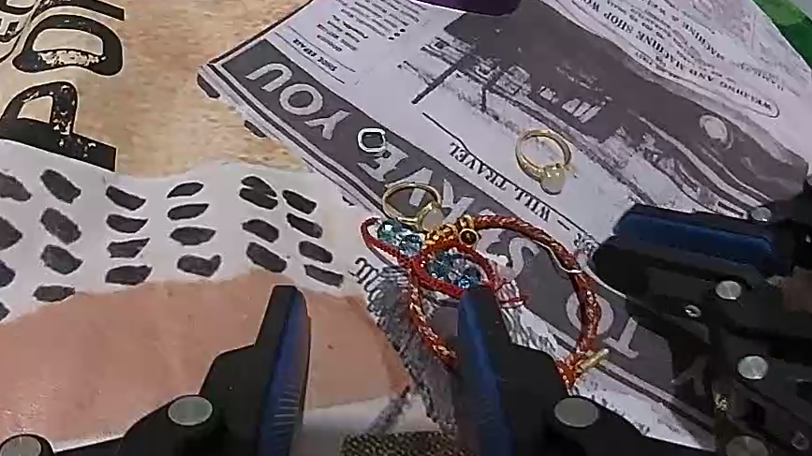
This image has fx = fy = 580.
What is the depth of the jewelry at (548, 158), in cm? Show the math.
True span ~ 2.2 cm
Edge pixels: (521, 134), (566, 175)
Span in pixels = sqrt((566 - 521)**2 + (175 - 134)**2) = 61 px
Depth = focal length * true span / span in pixels = 580 * 2.2 / 61 = 20.9 cm
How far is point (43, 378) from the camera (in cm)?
10.1
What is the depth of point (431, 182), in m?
0.19
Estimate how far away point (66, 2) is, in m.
0.18
